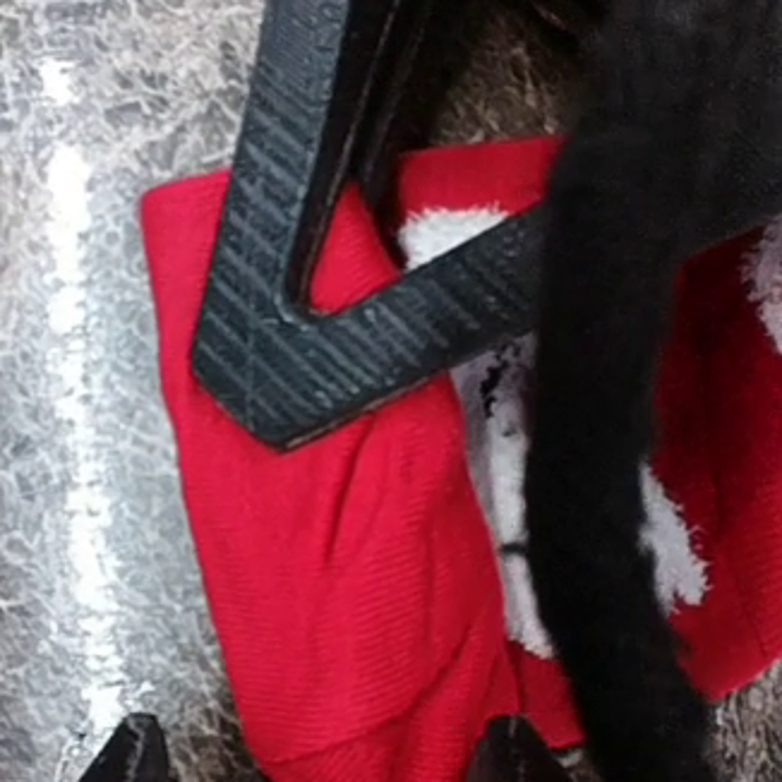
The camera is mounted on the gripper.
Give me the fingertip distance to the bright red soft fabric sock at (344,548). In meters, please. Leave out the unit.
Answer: 0.023
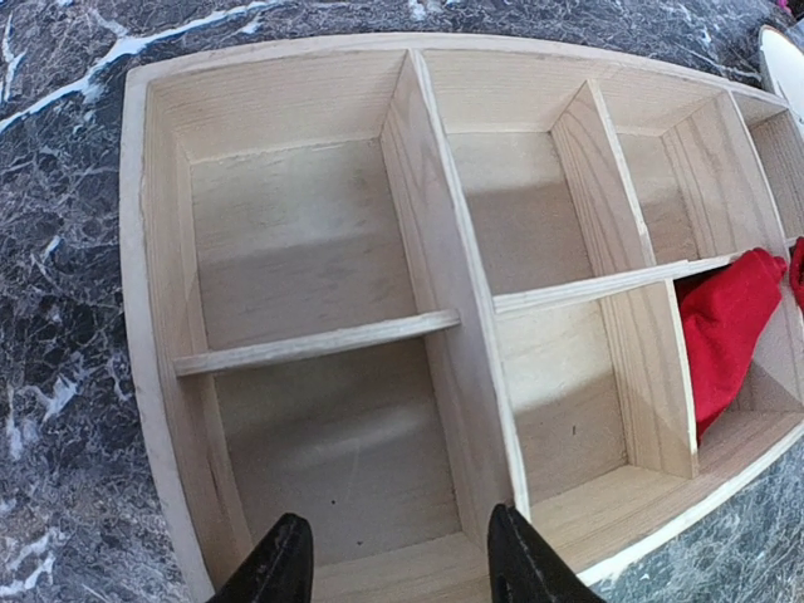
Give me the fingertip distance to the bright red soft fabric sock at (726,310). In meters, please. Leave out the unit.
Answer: 0.146
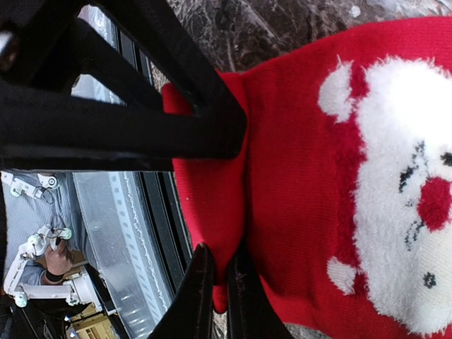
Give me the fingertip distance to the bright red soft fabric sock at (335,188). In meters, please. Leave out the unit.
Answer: 0.045
